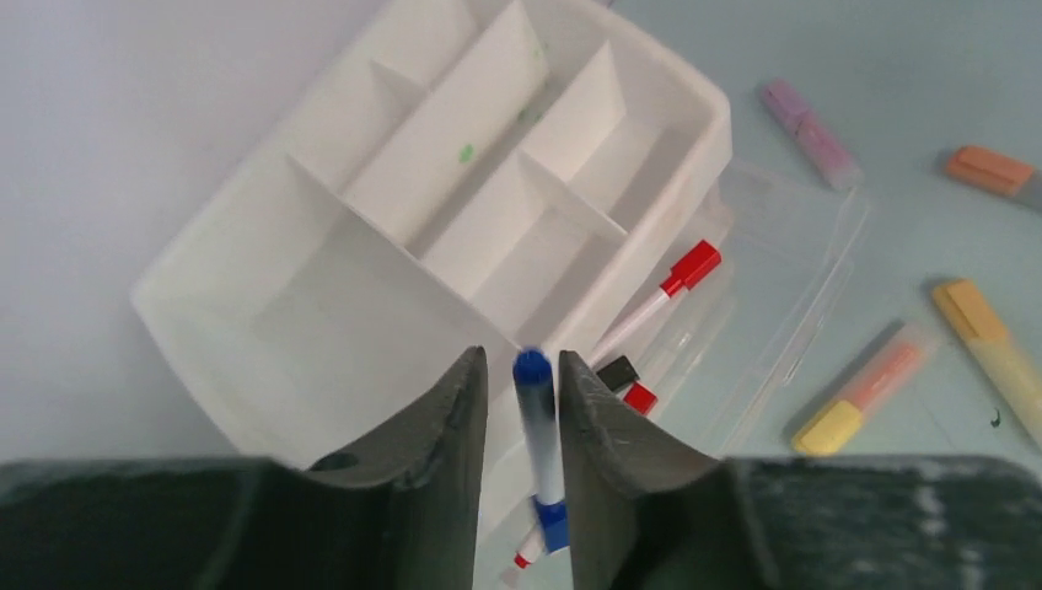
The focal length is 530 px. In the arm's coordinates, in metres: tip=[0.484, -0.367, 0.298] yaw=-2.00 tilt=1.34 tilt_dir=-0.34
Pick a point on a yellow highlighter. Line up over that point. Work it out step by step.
Yellow highlighter: pixel (971, 316)
Going straight down, the gripper lands at: (657, 474)
Error right in the picture ≈ 0.210 m
Error up in the picture ≈ 0.084 m
Picture right, in the arm's axes = (cos(yaw), sin(yaw)) = (cos(-2.00), sin(-2.00)) = (-0.416, -0.909)
Picture up, in the arm's axes = (-sin(yaw), cos(yaw)) = (0.909, -0.416)
Move = error right * picture right + error up * picture up = 0.210 * (-0.416, -0.909) + 0.084 * (0.909, -0.416) = (-0.011, -0.226) m
New position = tip + move = (0.484, -0.367) + (-0.011, -0.226) = (0.473, -0.593) m
Distance to move = sqrt((-0.011)^2 + (-0.226)^2) = 0.226 m
Lined up to begin with (within 0.02 m)? 0.226 >= 0.02, so no
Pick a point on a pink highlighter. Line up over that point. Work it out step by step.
Pink highlighter: pixel (830, 156)
Going straight down, the gripper lands at: (657, 474)
Error right in the picture ≈ 0.161 m
Error up in the picture ≈ 0.229 m
Picture right, in the arm's axes = (cos(yaw), sin(yaw)) = (cos(-2.00), sin(-2.00)) = (-0.416, -0.909)
Picture up, in the arm's axes = (-sin(yaw), cos(yaw)) = (0.909, -0.416)
Move = error right * picture right + error up * picture up = 0.161 * (-0.416, -0.909) + 0.229 * (0.909, -0.416) = (0.141, -0.242) m
New position = tip + move = (0.484, -0.367) + (0.141, -0.242) = (0.625, -0.609) m
Distance to move = sqrt(0.141^2 + (-0.242)^2) = 0.280 m
Lined up to begin with (within 0.02 m)? 0.280 >= 0.02, so no
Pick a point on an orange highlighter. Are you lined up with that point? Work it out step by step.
Orange highlighter: pixel (887, 371)
Going straight down, the gripper lands at: (657, 474)
Error right in the picture ≈ 0.157 m
Error up in the picture ≈ 0.054 m
Picture right, in the arm's axes = (cos(yaw), sin(yaw)) = (cos(-2.00), sin(-2.00)) = (-0.416, -0.909)
Picture up, in the arm's axes = (-sin(yaw), cos(yaw)) = (0.909, -0.416)
Move = error right * picture right + error up * picture up = 0.157 * (-0.416, -0.909) + 0.054 * (0.909, -0.416) = (-0.016, -0.165) m
New position = tip + move = (0.484, -0.367) + (-0.016, -0.165) = (0.468, -0.532) m
Distance to move = sqrt((-0.016)^2 + (-0.165)^2) = 0.166 m
Lined up (within 0.02 m)? 0.166 >= 0.02, so no
